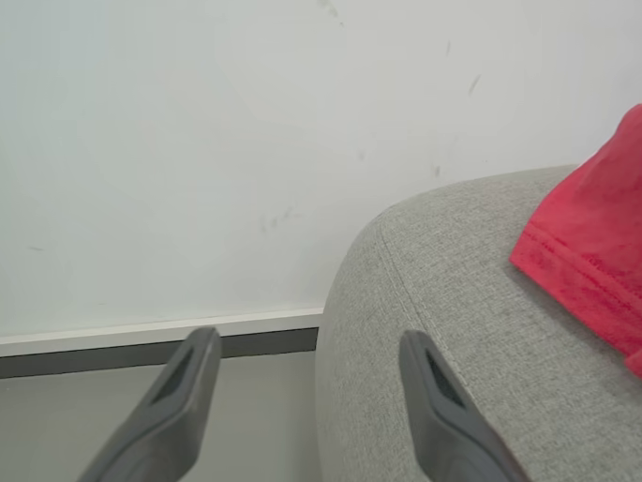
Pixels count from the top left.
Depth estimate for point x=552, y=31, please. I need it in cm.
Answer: I'd say 50.1 centimetres.
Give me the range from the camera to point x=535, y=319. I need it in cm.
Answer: About 17.3 centimetres from the camera.
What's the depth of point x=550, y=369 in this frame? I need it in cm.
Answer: Looks like 15.3 centimetres.
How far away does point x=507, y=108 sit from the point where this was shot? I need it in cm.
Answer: Roughly 53.2 centimetres.
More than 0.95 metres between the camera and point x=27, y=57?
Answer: no
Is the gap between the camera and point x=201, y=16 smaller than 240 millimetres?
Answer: no
